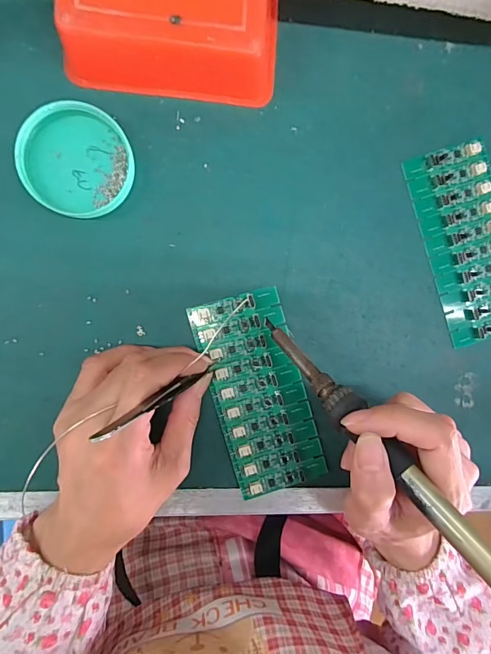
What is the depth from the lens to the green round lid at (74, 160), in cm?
25.6
